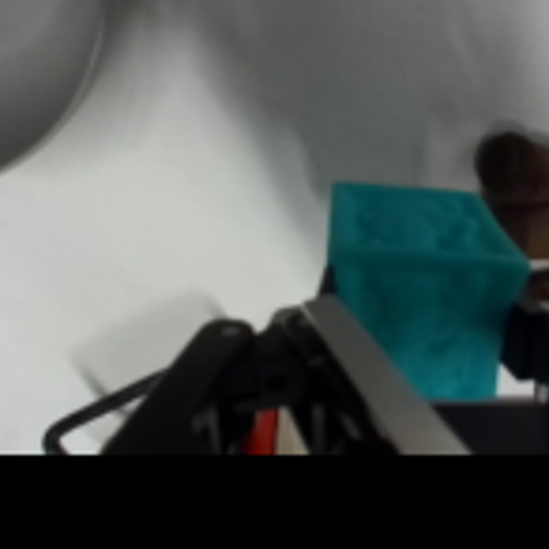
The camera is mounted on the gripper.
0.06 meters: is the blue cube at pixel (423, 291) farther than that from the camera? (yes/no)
yes
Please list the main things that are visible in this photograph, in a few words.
Teal block, black gripper, white surface, rounded grey object, dark brown object
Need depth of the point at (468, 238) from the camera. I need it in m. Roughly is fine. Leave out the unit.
0.13
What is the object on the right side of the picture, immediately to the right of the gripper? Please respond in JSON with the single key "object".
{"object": "teal block"}
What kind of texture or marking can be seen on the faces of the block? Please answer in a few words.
Raised or embossed designs
